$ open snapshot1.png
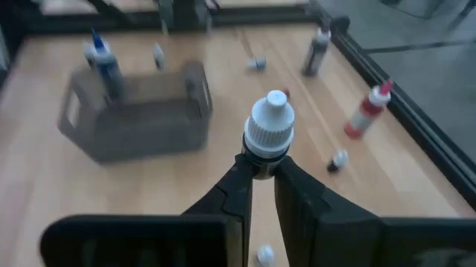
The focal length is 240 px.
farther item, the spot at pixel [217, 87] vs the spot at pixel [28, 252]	the spot at pixel [217, 87]
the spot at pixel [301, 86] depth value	0.516 metres
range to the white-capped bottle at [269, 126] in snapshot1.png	0.080 metres
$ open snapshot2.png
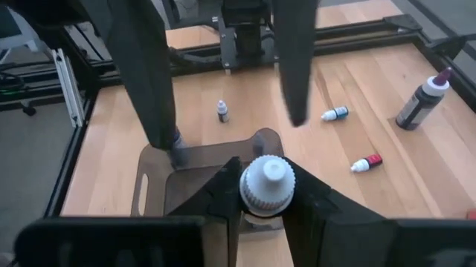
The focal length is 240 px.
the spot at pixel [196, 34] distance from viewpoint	0.634 metres
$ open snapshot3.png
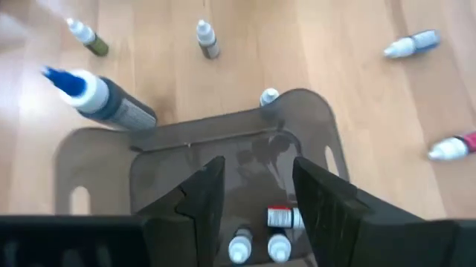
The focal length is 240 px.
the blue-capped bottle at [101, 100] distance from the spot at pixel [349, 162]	0.219 metres
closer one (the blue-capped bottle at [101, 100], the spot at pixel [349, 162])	the blue-capped bottle at [101, 100]
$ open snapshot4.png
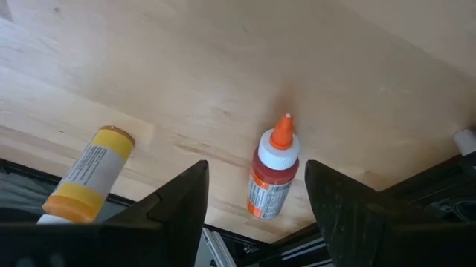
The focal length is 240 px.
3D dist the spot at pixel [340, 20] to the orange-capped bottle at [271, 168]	0.096 metres
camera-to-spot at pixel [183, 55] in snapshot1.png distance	0.544 metres
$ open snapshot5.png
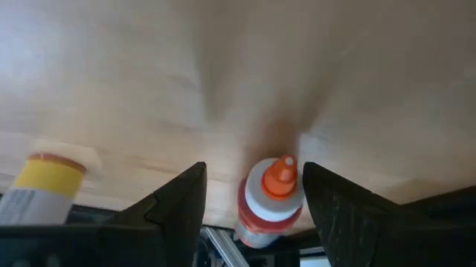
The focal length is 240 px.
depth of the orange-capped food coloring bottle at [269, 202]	0.102 metres
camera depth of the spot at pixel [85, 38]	0.069 metres
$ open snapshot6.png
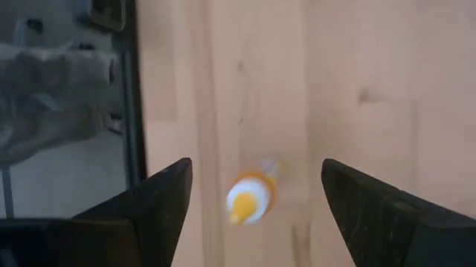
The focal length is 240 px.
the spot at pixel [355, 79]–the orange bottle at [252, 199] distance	0.149 metres
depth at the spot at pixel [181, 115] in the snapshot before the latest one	0.097 metres
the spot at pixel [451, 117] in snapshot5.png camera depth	0.080 metres
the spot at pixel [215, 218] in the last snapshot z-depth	0.270 metres
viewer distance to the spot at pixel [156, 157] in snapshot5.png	0.136 metres
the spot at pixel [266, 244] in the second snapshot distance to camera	0.330 metres
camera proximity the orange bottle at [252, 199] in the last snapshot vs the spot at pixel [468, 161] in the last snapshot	the orange bottle at [252, 199] in the last snapshot
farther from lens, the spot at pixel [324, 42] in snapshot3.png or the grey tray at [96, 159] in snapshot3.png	the spot at pixel [324, 42] in snapshot3.png
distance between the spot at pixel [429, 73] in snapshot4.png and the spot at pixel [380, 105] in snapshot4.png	0.028 metres
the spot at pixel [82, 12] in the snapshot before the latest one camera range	0.062 metres
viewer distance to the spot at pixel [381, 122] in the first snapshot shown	0.468 metres
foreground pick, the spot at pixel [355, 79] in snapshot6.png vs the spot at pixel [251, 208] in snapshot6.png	the spot at pixel [251, 208] in snapshot6.png
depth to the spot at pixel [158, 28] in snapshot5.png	0.063 metres
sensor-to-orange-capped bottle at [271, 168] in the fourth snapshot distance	0.164 metres
